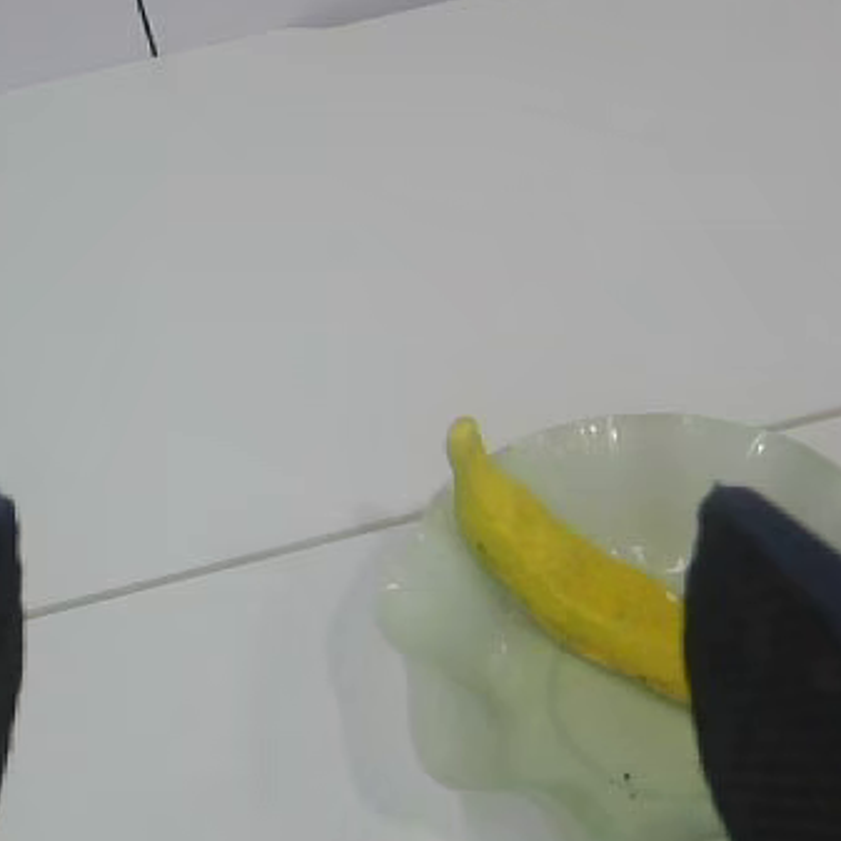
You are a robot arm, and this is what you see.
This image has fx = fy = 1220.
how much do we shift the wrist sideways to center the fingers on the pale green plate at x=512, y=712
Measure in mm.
It comes to 71 millimetres right.
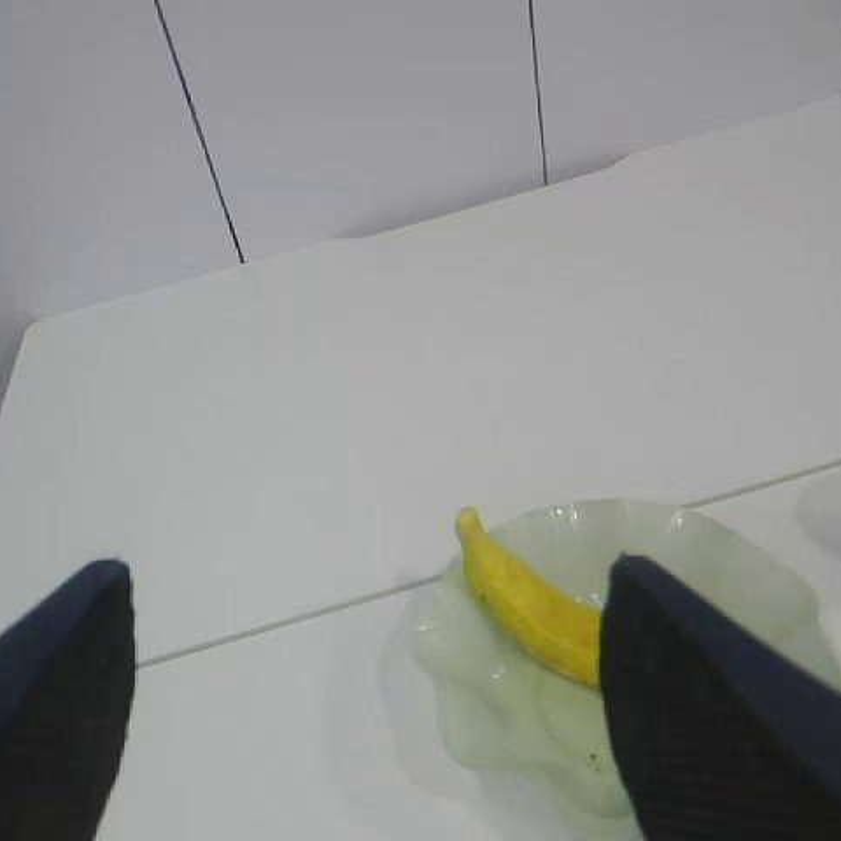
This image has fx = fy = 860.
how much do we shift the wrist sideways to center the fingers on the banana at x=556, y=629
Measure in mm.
It comes to 117 millimetres right.
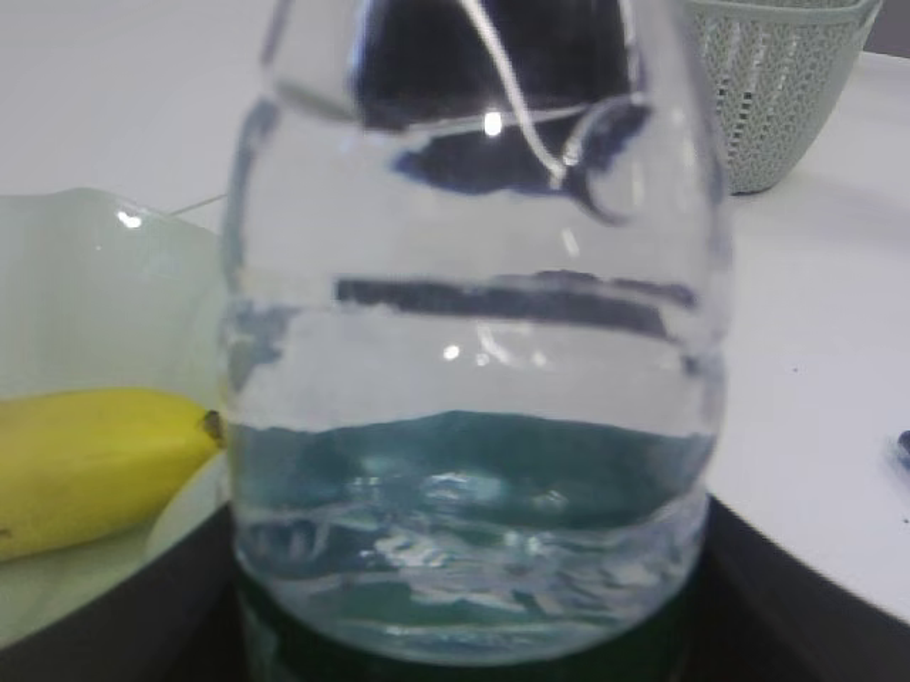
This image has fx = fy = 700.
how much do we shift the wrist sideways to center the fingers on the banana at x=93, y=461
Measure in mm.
It comes to 84 millimetres left.
